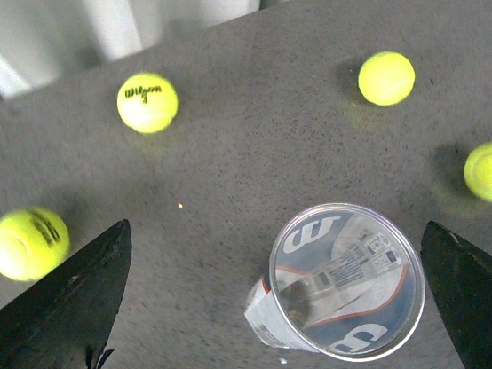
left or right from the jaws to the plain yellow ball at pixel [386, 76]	right
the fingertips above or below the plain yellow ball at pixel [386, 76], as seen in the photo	below
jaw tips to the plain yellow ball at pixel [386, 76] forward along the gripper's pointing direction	344 millimetres
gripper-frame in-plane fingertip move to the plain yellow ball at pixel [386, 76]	right: 168 millimetres; down: 56 millimetres
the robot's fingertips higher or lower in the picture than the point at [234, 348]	higher
